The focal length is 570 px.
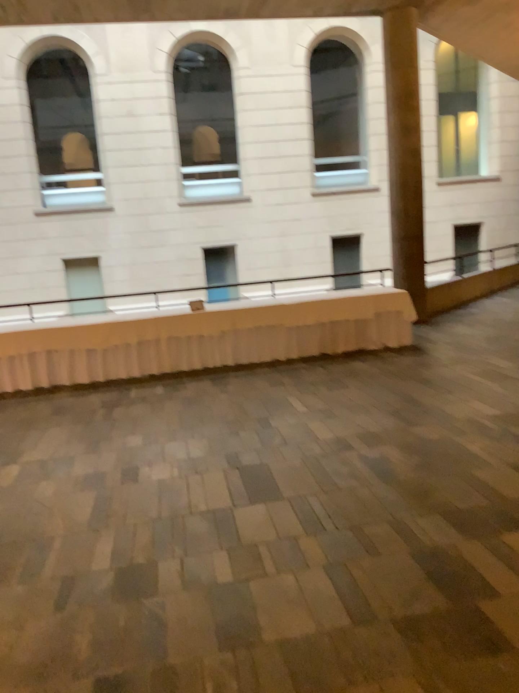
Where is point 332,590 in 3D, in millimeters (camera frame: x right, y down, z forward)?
(329, 1114, 2551)

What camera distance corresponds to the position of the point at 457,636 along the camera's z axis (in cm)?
219

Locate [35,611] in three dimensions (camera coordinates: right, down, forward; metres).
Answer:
(-1.00, 1.22, 2.58)

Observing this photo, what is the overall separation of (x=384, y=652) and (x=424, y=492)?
1412 mm

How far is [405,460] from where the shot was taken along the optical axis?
3939mm

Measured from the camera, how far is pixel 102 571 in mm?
2877

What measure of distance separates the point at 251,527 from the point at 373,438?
1.57 meters

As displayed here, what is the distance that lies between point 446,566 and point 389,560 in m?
0.26

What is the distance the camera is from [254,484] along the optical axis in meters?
3.76

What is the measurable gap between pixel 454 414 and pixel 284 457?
5.19 feet

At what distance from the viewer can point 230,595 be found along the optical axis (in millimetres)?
2572

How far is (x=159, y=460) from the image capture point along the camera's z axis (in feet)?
14.2

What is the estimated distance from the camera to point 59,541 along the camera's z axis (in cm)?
323

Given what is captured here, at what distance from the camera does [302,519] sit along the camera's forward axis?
3223mm

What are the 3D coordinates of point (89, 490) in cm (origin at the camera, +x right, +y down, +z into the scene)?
(-115, 102, 390)

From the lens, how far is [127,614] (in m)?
2.50
